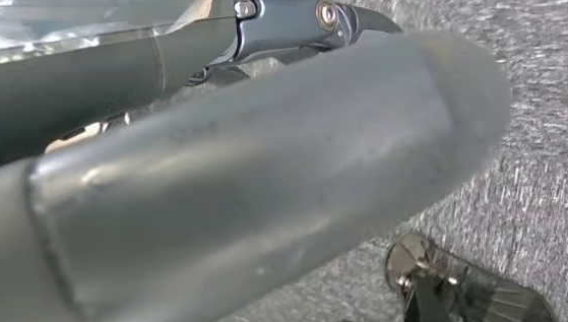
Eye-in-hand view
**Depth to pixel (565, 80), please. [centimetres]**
16.7

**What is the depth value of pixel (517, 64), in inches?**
7.0

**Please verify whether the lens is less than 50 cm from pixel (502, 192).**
yes

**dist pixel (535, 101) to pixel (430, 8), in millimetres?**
62

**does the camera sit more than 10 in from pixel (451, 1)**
no

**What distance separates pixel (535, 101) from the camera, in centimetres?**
17.5

